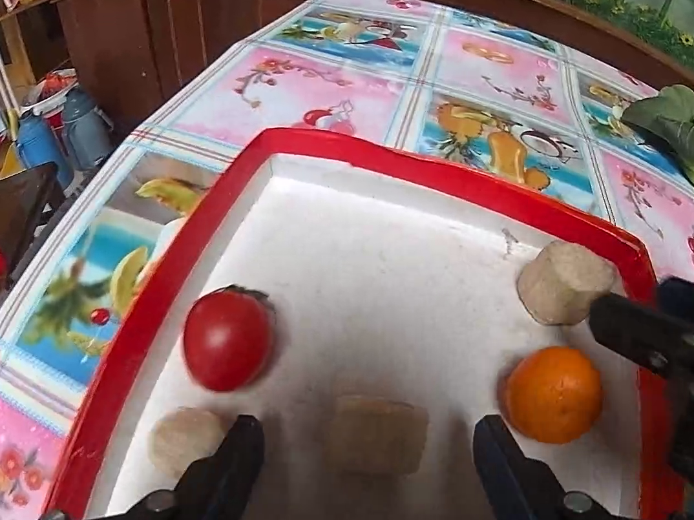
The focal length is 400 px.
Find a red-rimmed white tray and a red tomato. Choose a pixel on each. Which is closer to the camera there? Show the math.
Red-rimmed white tray: at (389, 260), depth ~ 16.9 cm
Red tomato: at (227, 332), depth ~ 11.7 cm
Compare the depths: 11.7 < 16.9
Answer: red tomato
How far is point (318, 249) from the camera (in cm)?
16.8
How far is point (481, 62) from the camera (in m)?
0.30
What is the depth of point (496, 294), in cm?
16.7
